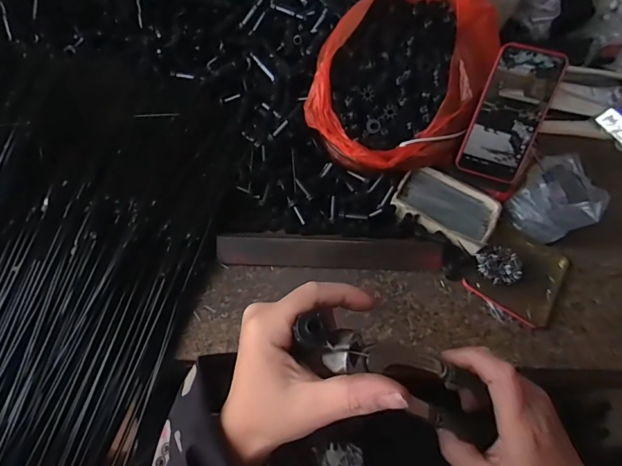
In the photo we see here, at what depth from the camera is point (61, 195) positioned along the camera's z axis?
1.547 ft

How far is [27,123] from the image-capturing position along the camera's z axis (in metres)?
0.466

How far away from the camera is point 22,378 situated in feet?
1.286

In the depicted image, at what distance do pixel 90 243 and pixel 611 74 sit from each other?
2.973ft

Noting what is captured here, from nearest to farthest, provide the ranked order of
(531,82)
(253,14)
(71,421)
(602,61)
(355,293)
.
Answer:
(355,293) < (71,421) < (531,82) < (253,14) < (602,61)

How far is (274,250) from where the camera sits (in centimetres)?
52.4

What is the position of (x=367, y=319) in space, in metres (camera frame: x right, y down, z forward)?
(0.064, 0.099, 0.502)

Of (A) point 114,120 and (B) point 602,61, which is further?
(B) point 602,61

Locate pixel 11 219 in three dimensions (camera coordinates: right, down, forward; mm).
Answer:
(-344, -16, 439)

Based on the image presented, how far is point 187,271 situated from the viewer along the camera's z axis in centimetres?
48.7

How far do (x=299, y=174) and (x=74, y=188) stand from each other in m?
0.289

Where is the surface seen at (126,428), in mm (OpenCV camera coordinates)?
(-189, 195, 415)

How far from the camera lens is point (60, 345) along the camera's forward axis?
41.4 cm

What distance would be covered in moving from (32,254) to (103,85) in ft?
0.903

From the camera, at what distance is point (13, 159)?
0.455 meters

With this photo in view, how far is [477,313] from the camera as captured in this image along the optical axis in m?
0.523

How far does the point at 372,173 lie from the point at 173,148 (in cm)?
27.7

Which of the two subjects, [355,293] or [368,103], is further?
[368,103]

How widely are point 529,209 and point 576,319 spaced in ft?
0.470

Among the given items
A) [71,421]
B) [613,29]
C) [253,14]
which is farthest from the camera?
[613,29]

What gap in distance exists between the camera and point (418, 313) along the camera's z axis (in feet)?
1.694

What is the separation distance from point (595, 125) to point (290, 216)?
55.8 cm

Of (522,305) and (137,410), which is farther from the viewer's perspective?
(522,305)
